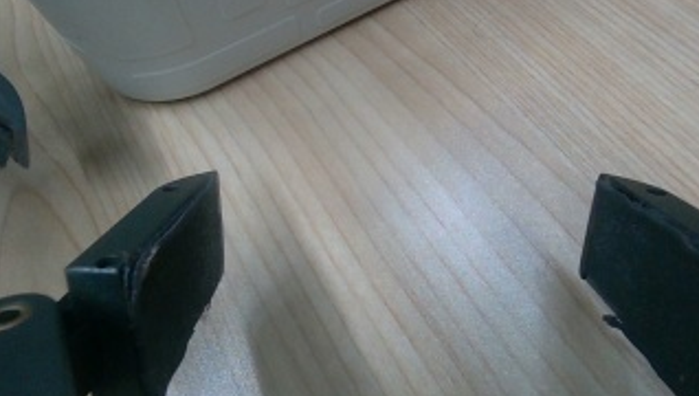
> Does the spot at pixel (264, 141) appear deeper in the image than the spot at pixel (535, 381)? (yes/no)
yes
> Is it the spot at pixel (528, 12) or the spot at pixel (583, 311) that's farther from the camera?
the spot at pixel (528, 12)
> What's the camera's distance to the spot at pixel (42, 97), in centimetres? No need to be exact. Write numbers in words.
sixteen centimetres
